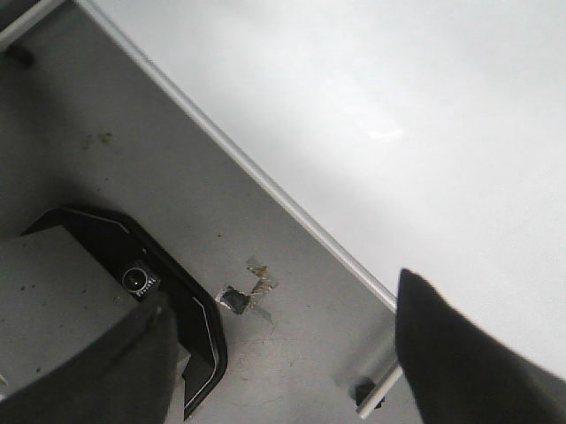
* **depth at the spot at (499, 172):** 30.4 cm.
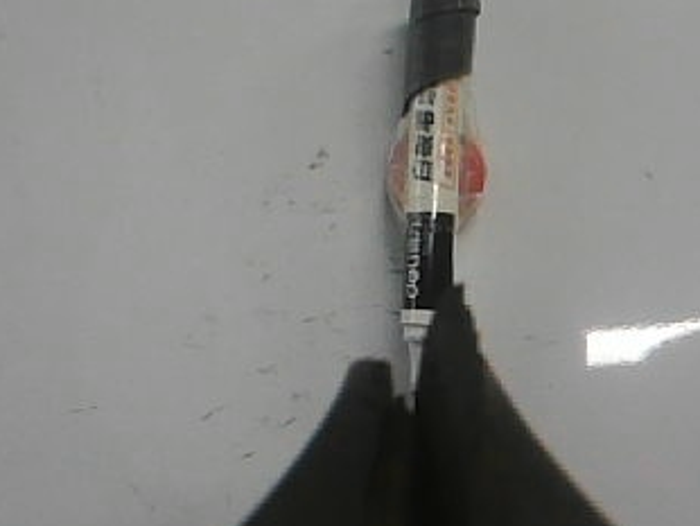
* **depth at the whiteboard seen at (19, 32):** 36.6 cm.
